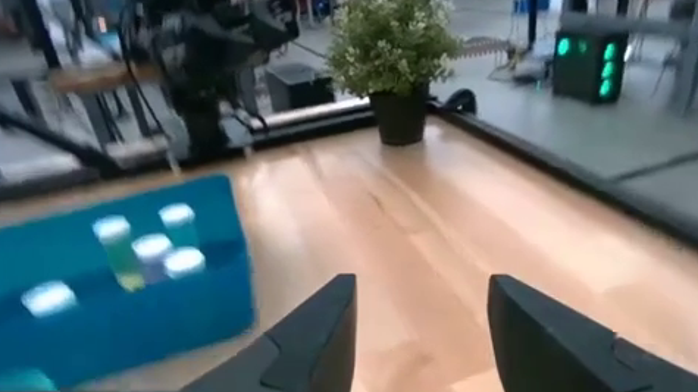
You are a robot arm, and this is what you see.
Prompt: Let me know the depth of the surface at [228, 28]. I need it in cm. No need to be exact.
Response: 57 cm

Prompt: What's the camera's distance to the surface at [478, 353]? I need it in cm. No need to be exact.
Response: 32 cm

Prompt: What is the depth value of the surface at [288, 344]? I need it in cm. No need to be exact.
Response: 7 cm

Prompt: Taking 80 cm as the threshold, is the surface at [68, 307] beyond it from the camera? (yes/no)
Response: No

